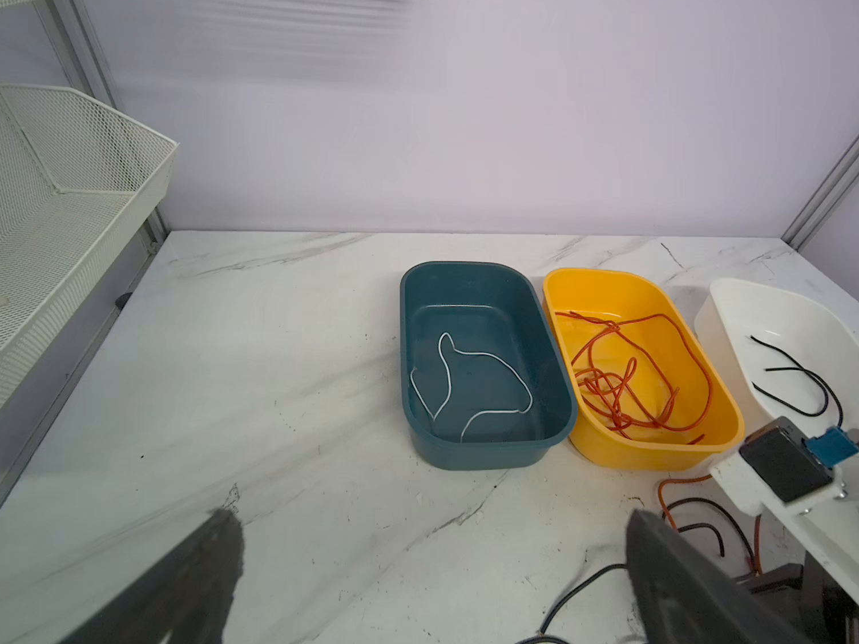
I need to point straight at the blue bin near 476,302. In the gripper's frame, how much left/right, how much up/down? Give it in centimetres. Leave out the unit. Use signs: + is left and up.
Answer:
(-5.8, -13.3)
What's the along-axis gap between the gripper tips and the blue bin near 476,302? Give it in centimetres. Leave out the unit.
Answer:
41.4
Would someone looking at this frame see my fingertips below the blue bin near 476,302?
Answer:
yes
